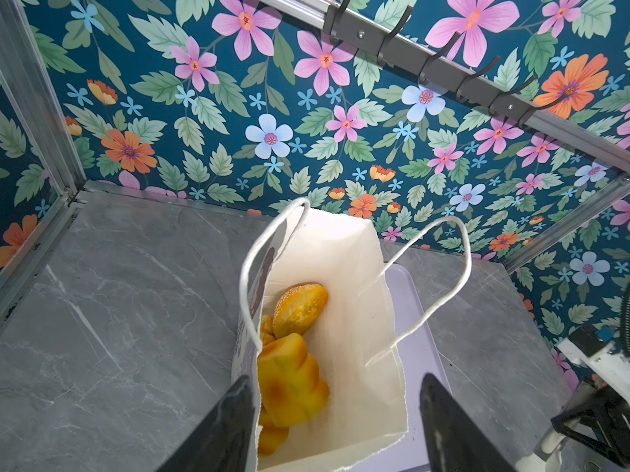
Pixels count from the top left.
Operator: Tell me whether the ridged loaf is left or right of the end effector.
Robot: left
Operator: If the end effector travels 0.08 m straight along where it's pointed, does it stop short of the ridged loaf? True or false?
Robot: true
Operator: What's the camera depth reading for the seeded roll in metres?
Robot: 0.372 m
Operator: For the seeded roll, what's the left/right correction for the gripper in metres?
Robot: left by 0.051 m
